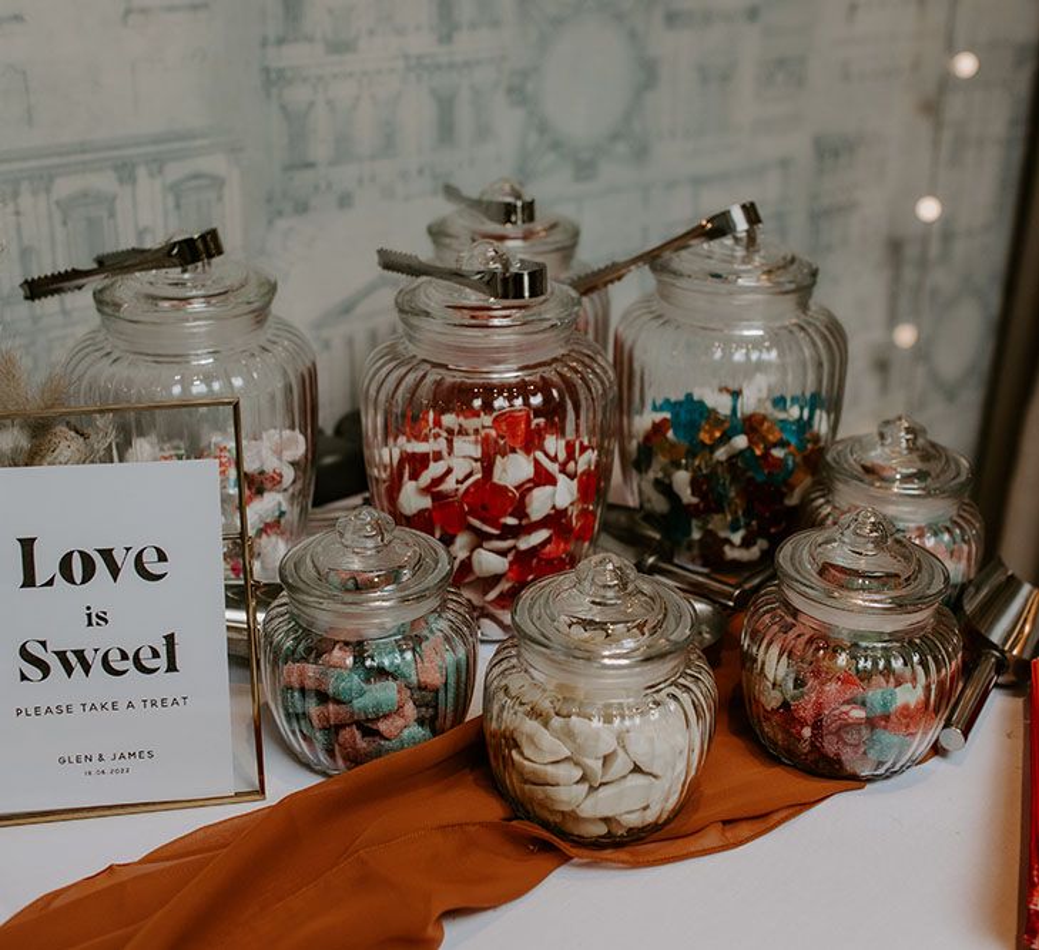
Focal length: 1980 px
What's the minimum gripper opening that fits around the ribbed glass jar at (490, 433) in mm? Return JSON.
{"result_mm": 163}

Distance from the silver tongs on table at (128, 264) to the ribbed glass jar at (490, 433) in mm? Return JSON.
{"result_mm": 256}

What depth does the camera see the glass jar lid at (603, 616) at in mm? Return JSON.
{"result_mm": 1121}

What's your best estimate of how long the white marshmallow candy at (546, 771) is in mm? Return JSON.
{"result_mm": 37}

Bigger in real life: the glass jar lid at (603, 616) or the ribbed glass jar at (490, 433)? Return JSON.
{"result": "ribbed glass jar"}

